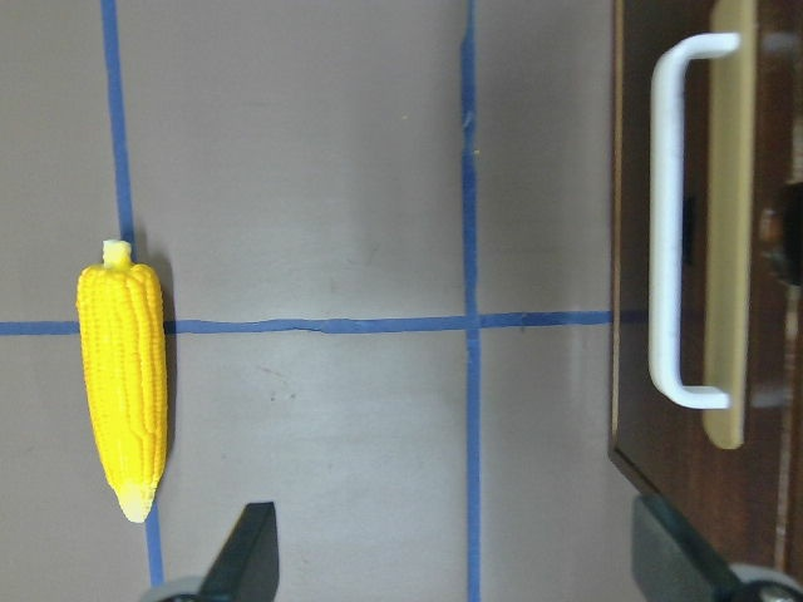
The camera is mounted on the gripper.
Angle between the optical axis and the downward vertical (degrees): 8 degrees
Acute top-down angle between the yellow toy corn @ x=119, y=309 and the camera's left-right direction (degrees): 90 degrees
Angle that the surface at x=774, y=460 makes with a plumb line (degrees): 3 degrees
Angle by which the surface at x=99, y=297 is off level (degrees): 16 degrees
